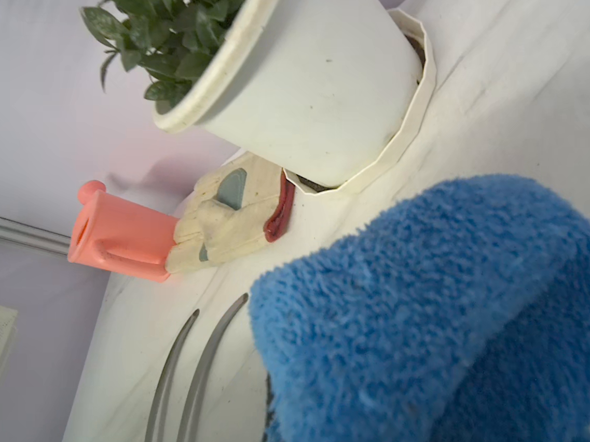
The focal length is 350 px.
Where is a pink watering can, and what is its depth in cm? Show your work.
Location: (122, 235)
Edge pixels: (114, 271), (130, 202)
Size in the image = √((130 - 114)² + (271 - 202)²) = 71 px
Real size ≈ 9.4 cm
Depth = focal length · real size / size in the image = 350 · 9.4 / 71 = 46.3 cm
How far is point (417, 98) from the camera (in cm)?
24.4
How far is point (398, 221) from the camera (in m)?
0.072
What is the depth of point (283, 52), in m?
0.181
